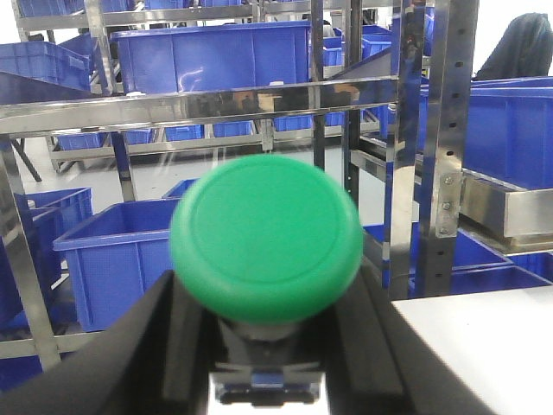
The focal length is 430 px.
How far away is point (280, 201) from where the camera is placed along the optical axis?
0.086 metres

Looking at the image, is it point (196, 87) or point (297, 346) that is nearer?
point (297, 346)

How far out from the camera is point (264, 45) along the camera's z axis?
102.6cm

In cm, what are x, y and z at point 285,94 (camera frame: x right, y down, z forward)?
(3.1, -14.2, 64.5)

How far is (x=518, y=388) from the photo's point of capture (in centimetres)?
51.5

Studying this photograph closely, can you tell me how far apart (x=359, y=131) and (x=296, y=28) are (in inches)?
16.36

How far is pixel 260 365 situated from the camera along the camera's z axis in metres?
0.096

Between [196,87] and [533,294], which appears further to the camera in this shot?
[196,87]

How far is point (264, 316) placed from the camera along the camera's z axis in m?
0.077

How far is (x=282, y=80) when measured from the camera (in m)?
1.051

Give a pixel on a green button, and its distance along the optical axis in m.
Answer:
(266,234), 0.081 m

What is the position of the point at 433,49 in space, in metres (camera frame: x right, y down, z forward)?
(0.254, -0.209, 0.646)

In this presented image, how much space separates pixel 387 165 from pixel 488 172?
0.815 ft

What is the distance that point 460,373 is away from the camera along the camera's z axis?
1.776 ft

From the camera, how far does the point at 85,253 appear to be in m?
0.722

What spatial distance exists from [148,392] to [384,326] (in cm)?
4.7

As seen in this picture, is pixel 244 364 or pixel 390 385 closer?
pixel 390 385

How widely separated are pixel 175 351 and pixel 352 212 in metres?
0.045
